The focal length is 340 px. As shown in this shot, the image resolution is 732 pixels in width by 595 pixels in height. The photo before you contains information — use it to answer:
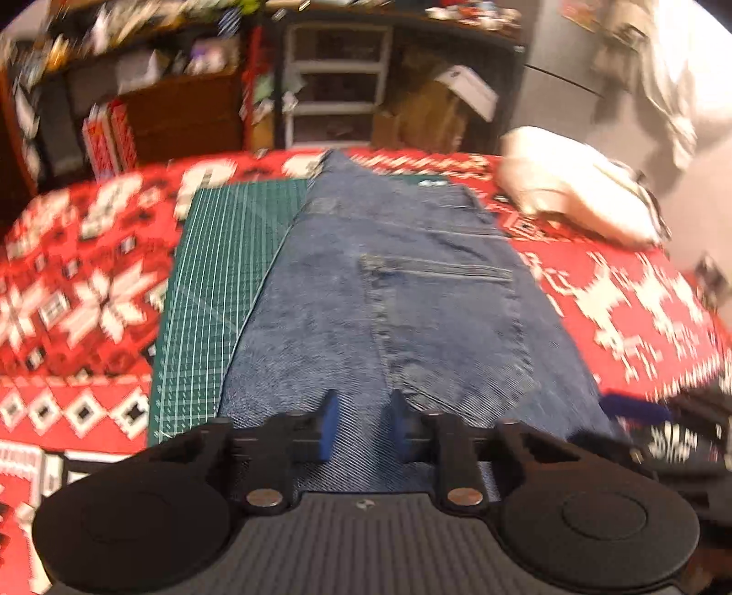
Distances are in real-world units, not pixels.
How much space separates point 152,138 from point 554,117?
1.774 metres

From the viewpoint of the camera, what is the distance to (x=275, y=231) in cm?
28.9

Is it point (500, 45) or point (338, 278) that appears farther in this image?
point (500, 45)

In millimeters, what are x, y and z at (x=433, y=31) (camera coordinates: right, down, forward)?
(288, -1232, 1051)

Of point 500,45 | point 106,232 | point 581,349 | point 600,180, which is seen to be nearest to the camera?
point 581,349

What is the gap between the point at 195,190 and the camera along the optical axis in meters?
0.332

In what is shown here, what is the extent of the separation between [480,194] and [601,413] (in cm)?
29.3

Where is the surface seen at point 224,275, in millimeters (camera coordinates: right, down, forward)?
(-111, -34, 250)

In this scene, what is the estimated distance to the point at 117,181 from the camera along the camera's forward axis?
34.5 cm

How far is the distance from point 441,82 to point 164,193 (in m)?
1.256

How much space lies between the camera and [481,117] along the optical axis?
124.7cm

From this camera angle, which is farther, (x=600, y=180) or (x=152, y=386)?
(x=600, y=180)

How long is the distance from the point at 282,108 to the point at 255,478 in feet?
4.193

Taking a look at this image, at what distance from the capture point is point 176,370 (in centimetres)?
19.4

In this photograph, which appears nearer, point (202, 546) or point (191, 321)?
point (202, 546)

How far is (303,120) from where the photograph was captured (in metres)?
1.374

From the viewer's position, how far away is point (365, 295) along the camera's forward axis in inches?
8.62

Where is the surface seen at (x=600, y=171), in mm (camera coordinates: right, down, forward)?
(330, -208, 363)

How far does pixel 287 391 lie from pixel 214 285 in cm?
11.9

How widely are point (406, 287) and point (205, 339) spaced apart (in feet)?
0.463

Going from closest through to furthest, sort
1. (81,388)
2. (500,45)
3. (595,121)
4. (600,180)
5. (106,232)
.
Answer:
(81,388)
(106,232)
(600,180)
(500,45)
(595,121)

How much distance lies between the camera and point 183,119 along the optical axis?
1045mm

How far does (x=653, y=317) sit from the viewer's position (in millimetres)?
279
